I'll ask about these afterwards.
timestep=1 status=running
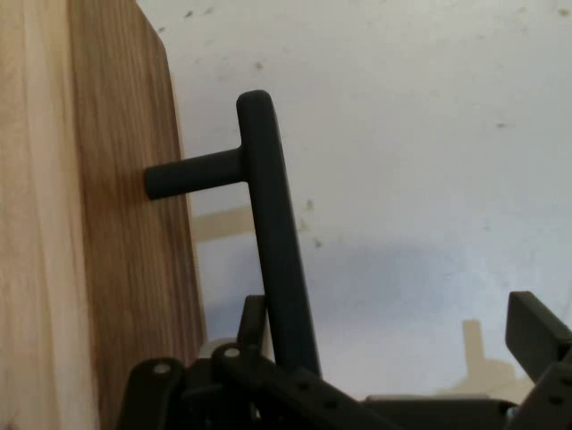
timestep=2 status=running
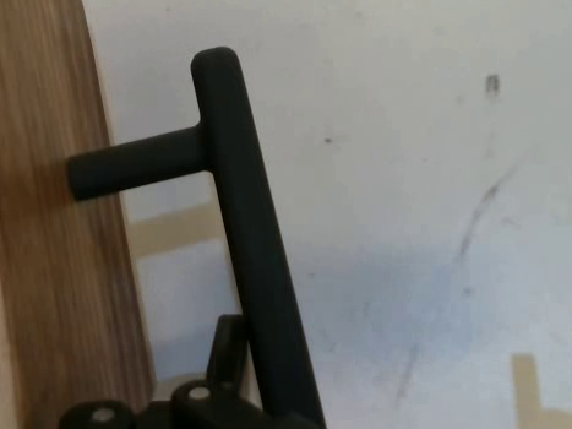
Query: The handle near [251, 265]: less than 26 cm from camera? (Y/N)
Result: Y.
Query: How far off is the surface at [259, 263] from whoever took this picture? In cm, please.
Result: 17.9 cm.
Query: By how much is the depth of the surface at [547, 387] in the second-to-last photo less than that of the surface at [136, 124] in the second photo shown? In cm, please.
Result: 17.9 cm.
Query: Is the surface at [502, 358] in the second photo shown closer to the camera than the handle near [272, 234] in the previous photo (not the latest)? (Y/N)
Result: N.
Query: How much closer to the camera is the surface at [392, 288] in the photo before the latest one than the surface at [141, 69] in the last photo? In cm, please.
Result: 3.9 cm.
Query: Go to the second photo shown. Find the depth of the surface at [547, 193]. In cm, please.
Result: 25.9 cm.
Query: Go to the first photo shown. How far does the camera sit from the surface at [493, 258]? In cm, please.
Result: 24.7 cm.
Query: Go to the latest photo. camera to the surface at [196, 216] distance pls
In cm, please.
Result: 27.3 cm.
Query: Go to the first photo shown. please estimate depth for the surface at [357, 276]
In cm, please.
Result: 25.6 cm.
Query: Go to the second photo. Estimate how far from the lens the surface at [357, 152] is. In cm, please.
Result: 27.2 cm.
